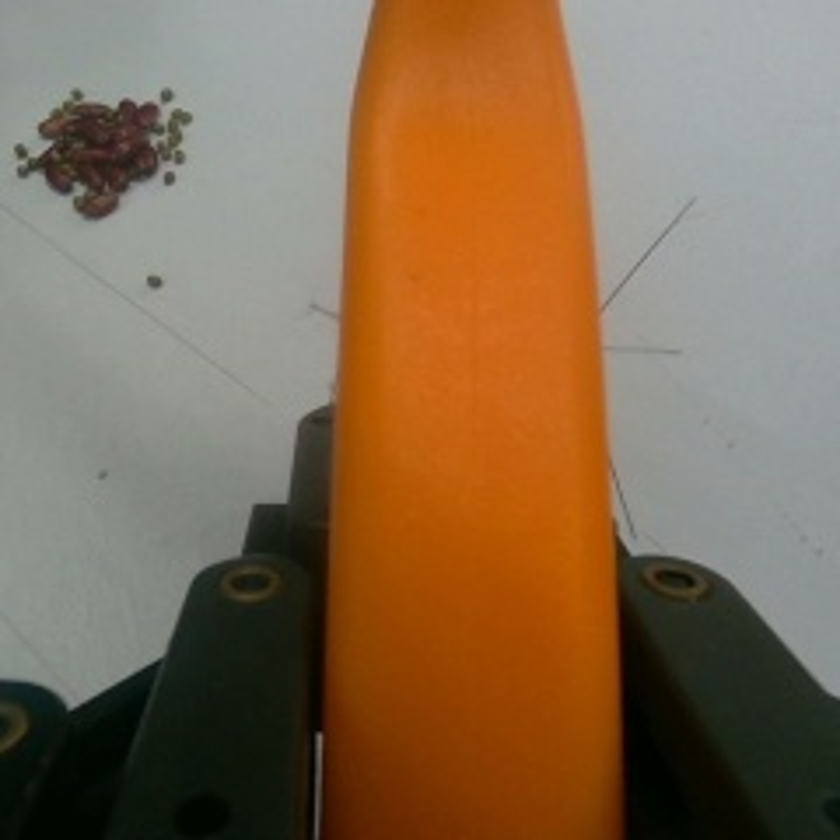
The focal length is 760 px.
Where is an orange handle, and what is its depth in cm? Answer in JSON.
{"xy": [470, 656], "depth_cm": 6.5}
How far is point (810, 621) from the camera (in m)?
0.185
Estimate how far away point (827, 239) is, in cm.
24.1
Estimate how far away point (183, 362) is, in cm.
23.8
